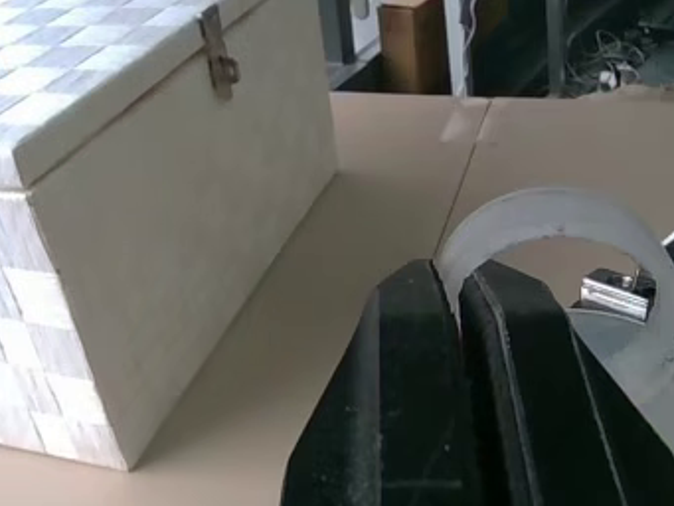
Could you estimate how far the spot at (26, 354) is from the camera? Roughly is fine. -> 36 centimetres
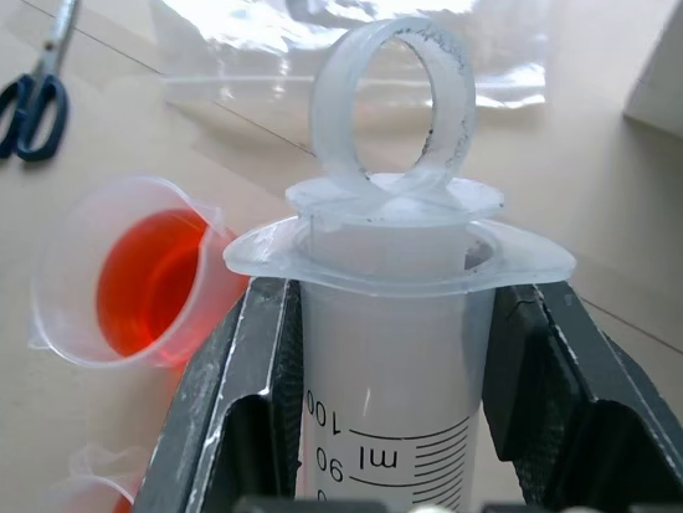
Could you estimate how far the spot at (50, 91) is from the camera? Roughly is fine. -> 36 centimetres
